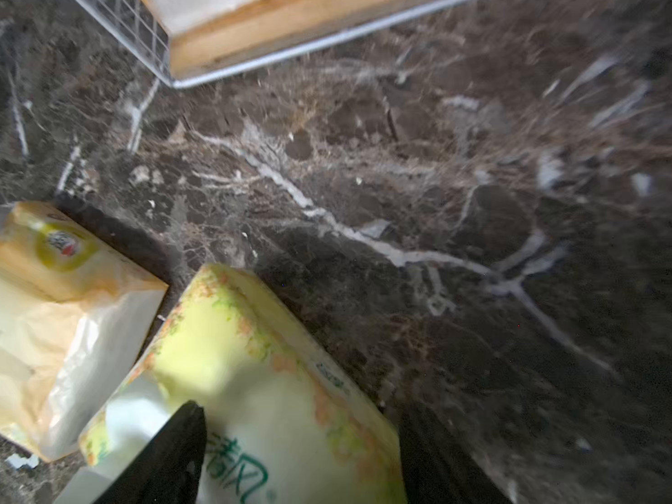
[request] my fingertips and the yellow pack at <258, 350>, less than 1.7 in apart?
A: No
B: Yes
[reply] B
